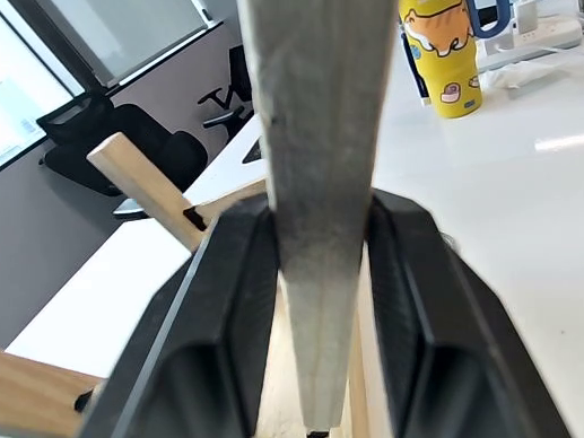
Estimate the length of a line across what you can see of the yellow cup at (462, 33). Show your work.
True size ≈ 13.2 cm
Edges: (409, 42), (505, 26)
Apparent size = √((505 − 409)² + (42 − 26)²) = 97 px
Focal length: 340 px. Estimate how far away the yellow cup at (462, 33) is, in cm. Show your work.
Depth = focal length × true size ÷ apparent size = 340 × 13.2 ÷ 97 = 46.3 cm
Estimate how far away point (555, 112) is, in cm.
43.5
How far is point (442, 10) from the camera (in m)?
0.439
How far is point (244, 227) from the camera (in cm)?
7.5
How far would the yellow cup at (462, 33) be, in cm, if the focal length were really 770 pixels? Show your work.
Depth = focal length × true size ÷ apparent size = 770 × 13.2 ÷ 97 = 104.8 cm
